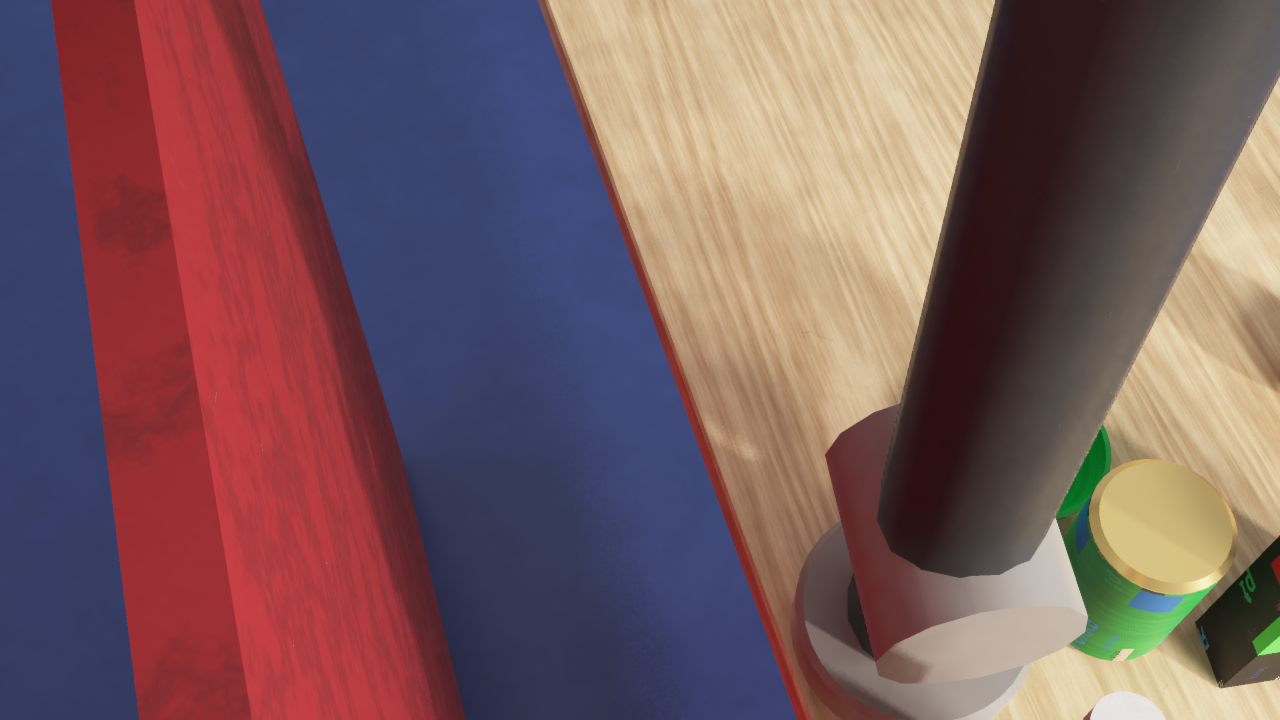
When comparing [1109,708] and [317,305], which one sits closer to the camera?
[1109,708]

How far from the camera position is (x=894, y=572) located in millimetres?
646

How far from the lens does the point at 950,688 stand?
0.74 meters

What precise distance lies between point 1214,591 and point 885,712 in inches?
8.62

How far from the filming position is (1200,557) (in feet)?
2.31

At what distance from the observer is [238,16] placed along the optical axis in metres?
0.75

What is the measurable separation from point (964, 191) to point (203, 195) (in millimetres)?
225

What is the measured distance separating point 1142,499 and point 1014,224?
1.159 ft

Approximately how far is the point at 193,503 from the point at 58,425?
152.1 cm

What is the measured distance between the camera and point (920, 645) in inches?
25.35

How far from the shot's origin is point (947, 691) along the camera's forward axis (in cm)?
74.4

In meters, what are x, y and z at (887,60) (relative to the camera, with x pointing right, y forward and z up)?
(0.177, 1.015, 0.214)

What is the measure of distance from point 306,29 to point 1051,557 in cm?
161.5

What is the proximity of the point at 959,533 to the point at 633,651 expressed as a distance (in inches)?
39.11

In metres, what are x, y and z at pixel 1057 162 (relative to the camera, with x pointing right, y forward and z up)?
(0.113, 0.383, 0.053)

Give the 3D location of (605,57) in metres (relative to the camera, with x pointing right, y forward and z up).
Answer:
(-0.025, 1.015, 0.217)

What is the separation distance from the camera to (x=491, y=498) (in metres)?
1.64

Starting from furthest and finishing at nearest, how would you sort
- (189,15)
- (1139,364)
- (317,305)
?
(1139,364) → (317,305) → (189,15)

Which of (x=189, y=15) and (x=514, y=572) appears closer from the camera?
(x=189, y=15)

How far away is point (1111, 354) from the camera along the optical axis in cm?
46.4

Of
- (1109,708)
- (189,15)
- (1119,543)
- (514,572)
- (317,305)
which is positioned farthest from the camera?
(514,572)

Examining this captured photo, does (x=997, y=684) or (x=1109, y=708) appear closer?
(x=1109, y=708)

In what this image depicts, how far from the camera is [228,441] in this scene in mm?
323
